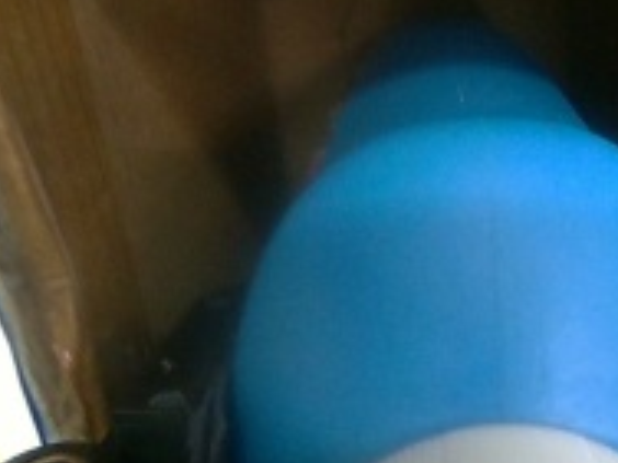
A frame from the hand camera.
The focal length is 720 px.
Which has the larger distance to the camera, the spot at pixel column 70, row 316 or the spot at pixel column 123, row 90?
spot at pixel column 123, row 90
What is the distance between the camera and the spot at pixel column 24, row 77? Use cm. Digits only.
7.4
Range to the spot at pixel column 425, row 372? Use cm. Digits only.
6.6
